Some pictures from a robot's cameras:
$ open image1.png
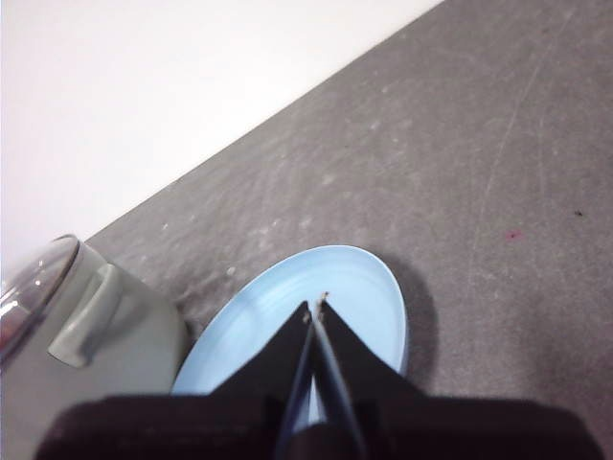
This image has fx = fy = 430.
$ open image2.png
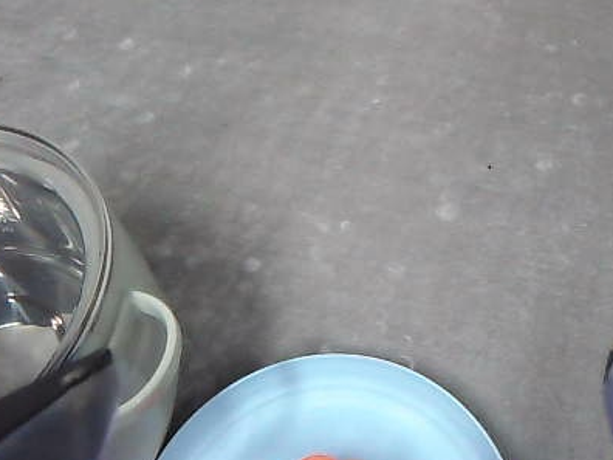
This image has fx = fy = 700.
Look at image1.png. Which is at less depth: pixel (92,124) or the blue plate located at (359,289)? blue plate located at (359,289)
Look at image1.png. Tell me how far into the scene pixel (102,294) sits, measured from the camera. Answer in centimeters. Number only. 28.5
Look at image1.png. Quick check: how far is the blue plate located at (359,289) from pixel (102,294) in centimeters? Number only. 17.5
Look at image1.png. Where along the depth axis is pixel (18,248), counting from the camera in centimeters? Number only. 107.8
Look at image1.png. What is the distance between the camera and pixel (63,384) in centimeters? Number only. 28.0
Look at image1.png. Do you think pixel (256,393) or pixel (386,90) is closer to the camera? pixel (256,393)
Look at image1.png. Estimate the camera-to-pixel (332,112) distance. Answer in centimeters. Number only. 62.1
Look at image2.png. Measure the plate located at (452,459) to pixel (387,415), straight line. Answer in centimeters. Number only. 4.4
